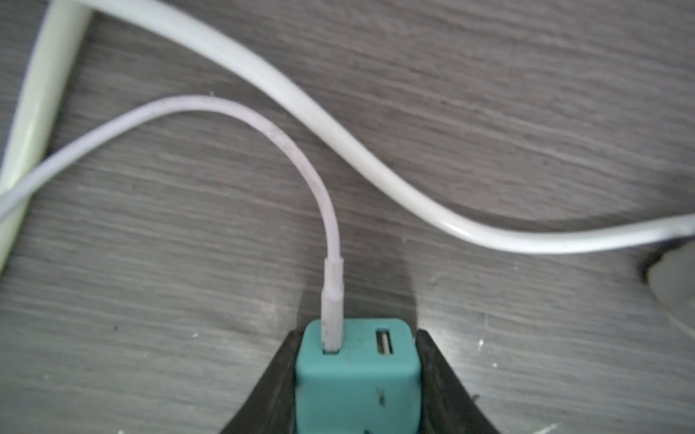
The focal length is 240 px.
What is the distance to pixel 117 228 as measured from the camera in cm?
8.3

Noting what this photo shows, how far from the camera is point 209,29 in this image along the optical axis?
63mm

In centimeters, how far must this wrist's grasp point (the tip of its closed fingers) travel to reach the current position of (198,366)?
6.2

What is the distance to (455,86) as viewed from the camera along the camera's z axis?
77 millimetres

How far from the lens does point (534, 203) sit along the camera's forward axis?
0.282 ft

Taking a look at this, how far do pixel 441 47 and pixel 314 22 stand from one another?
39mm

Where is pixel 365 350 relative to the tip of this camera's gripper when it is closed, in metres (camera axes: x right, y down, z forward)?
(0.004, -0.009, -0.020)

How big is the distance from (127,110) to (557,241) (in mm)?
146

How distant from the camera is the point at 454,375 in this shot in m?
0.070

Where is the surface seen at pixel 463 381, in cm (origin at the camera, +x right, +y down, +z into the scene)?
(4.6, 6.8, 10.3)

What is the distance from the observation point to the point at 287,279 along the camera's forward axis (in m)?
0.090

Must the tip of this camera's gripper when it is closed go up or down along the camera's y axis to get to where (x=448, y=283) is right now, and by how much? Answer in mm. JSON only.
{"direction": "up", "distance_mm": 24}

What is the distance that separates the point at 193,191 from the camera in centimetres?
8.1

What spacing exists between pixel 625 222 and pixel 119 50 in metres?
0.174

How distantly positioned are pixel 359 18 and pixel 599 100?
0.081 metres

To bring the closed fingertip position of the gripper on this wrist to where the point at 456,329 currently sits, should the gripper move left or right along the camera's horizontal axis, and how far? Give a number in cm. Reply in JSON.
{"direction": "right", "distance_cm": 4.1}

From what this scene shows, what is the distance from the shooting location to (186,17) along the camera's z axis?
6.2 cm

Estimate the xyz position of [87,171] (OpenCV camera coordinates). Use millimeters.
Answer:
(-86, -11, 78)

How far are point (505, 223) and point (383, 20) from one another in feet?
0.246

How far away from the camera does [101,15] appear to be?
6.8 cm

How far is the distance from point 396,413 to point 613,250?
0.096 meters

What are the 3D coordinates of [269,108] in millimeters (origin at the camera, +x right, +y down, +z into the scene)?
(-26, -29, 76)
